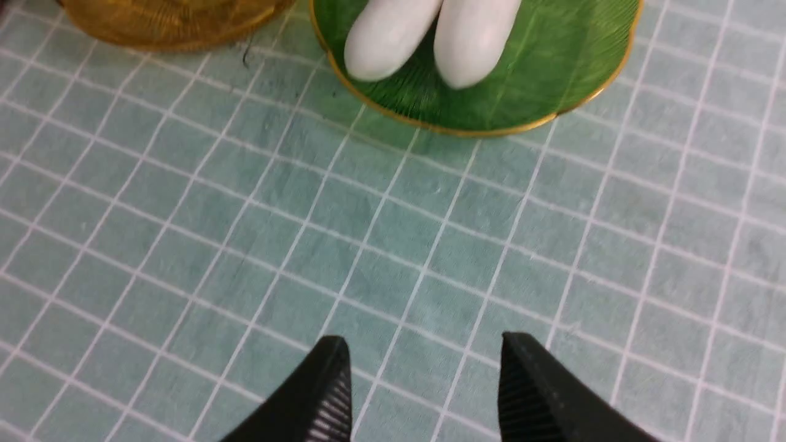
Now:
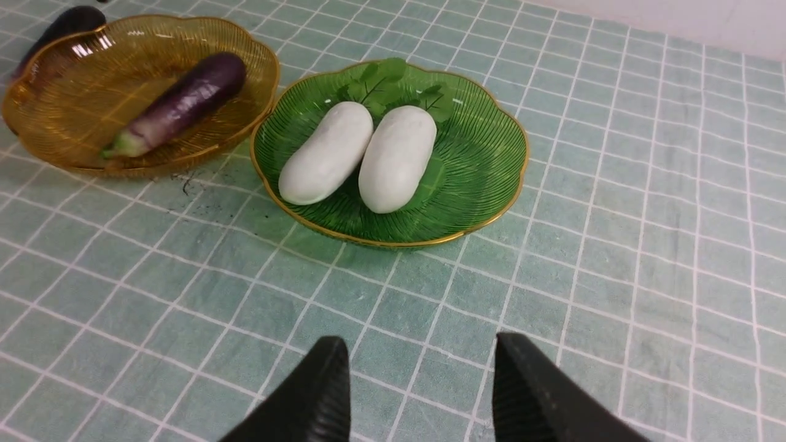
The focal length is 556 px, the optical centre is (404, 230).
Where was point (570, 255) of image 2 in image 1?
[679, 132]
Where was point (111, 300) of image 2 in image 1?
[187, 195]
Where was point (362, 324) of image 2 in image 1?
[440, 221]
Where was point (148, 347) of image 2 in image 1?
[230, 246]
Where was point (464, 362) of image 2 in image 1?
[548, 263]
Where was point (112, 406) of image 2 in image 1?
[202, 307]
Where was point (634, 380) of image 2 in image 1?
[736, 284]
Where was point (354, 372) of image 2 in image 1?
[432, 274]
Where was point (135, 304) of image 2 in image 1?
[211, 199]
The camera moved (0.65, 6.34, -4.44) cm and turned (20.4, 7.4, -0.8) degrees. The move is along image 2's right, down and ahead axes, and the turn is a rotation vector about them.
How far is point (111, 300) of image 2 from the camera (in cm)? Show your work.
In image 1: (187, 195)
Lens distortion: small
With the camera's turn undone = (187, 195) rotated by (-20.4, -7.4, 0.8) degrees = (86, 398)
Disparity in y = 398 - 300 = 98 px
Pixels from centre = 398 - 230 = 168 px
Depth = (focal length * move down - pixels from centre * move ahead) / disparity = (556 * 6.34 - 168 * (-4.44)) / 98 = (3525.04 - (-745.92)) / 98 = 4270.96 / 98 = 43.6 cm
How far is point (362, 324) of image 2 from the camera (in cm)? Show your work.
In image 1: (440, 221)
Lens distortion: small
With the camera's turn undone = (440, 221) rotated by (-20.4, -7.4, 0.8) degrees = (366, 427)
Disparity in y = 427 - 324 = 103 px
Pixels from centre = 427 - 230 = 197 px
Depth = (focal length * move down - pixels from centre * move ahead) / disparity = (556 * 6.34 - 197 * (-4.44)) / 103 = (3525.04 - (-874.68)) / 103 = 4399.72 / 103 = 42.7 cm
